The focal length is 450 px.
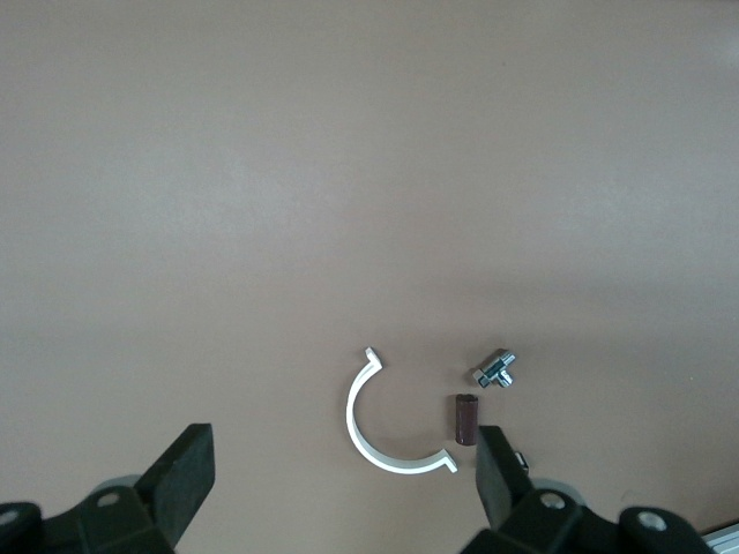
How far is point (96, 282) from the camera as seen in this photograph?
59.4 cm

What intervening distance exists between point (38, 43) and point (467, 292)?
0.63 meters

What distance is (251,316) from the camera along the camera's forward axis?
1.957ft

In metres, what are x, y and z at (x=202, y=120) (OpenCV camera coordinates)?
(-0.219, -0.208, 0.573)

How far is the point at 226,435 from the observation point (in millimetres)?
613

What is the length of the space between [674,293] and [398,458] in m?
0.43

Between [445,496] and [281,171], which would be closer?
[281,171]

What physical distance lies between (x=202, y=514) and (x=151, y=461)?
0.10m

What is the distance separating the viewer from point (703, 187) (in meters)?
0.57

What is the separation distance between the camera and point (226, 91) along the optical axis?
0.57m

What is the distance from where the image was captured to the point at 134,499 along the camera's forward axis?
10.7 cm

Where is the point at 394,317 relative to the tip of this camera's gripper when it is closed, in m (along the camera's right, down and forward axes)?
(0.038, -0.015, 0.431)

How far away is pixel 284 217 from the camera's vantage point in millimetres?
584

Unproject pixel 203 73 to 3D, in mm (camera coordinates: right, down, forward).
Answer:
(-216, -267, 567)

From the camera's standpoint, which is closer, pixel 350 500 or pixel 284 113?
pixel 284 113

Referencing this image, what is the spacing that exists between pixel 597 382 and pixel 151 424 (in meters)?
0.61

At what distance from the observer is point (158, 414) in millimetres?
611

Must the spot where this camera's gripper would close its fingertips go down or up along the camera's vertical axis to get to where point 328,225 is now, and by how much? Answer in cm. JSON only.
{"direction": "up", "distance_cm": 13.6}

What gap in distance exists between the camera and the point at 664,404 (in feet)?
1.98

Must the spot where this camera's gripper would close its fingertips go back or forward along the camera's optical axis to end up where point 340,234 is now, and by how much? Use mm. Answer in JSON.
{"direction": "forward", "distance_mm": 421}

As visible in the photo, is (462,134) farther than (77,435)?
No

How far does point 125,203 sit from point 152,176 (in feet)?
0.17

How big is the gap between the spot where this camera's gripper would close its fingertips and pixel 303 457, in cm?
49.2

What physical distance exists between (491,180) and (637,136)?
0.643 ft

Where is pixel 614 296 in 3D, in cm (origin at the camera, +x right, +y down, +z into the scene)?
(32.0, 1.9, 59.0)
